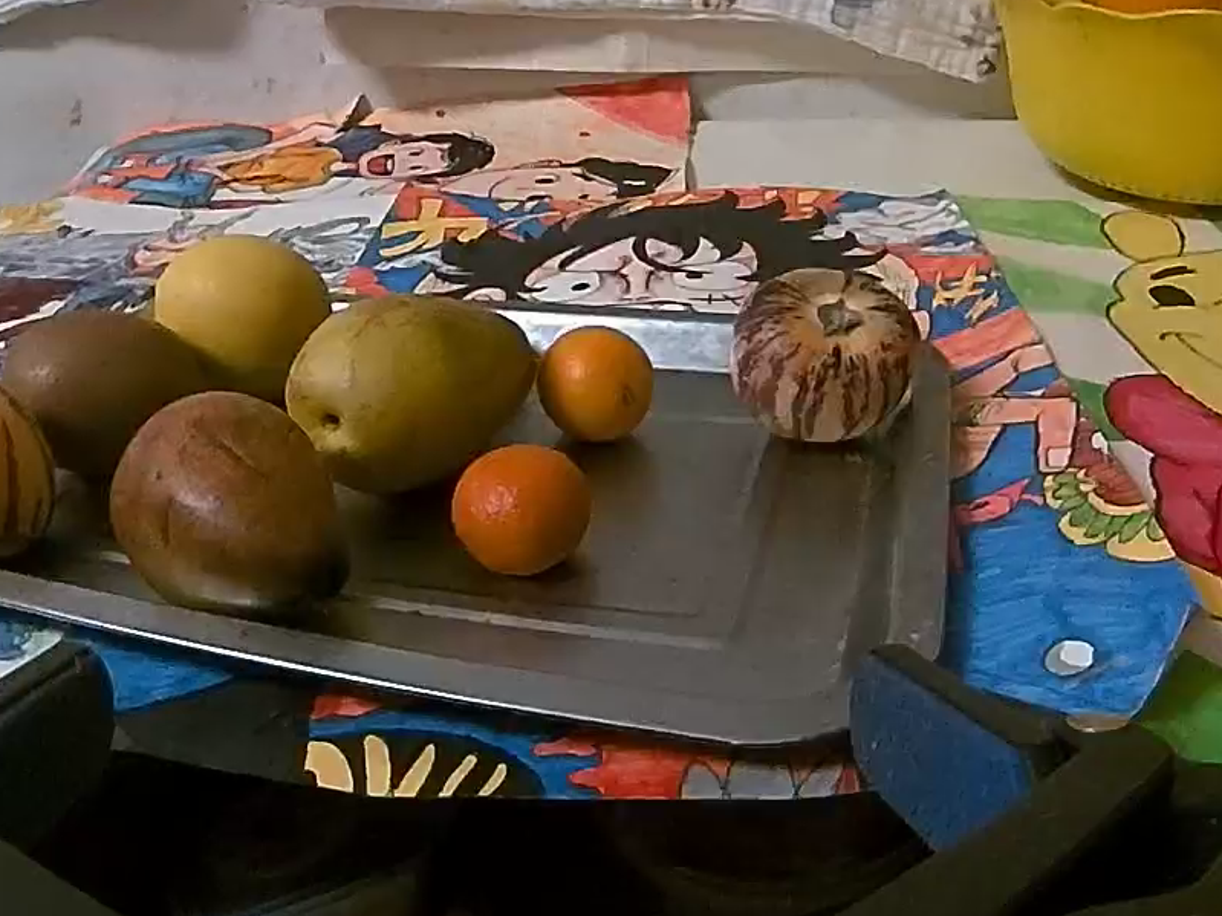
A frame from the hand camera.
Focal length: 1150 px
Relative to where the yellow bowl at (1212,109) is, is the grey metal tray at (736,565) closer to the lens or farther from it? Return JSON.
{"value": "closer"}
The yellow bowl at (1212,109) doesn't move. Which way, right or left, does the yellow round fruit at (242,302) need to travel in the image to reach it? Return JSON.
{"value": "right"}
In terms of width, is the striped round fruit at (820,343) larger than 3 cm? Return JSON.
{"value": true}
The grey metal tray at (736,565) stays where it is. Does the striped round fruit at (820,343) need to move up or down in the image to get there? Return JSON.
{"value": "down"}
